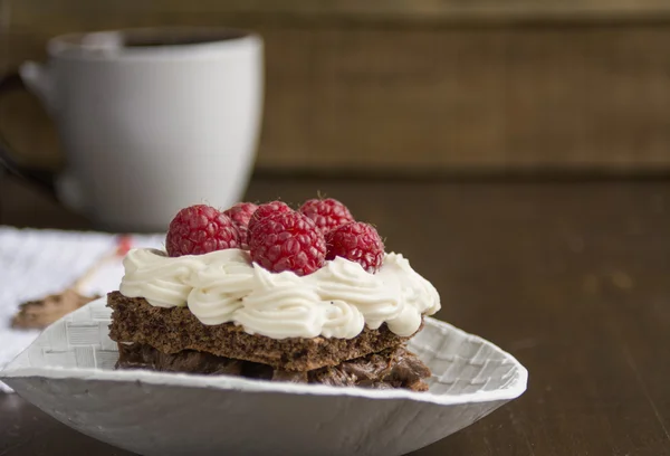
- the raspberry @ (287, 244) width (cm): 2.0
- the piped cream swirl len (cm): 8.2
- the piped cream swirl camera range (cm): 41.1
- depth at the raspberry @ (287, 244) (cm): 41.9
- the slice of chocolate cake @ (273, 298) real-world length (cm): 8.5
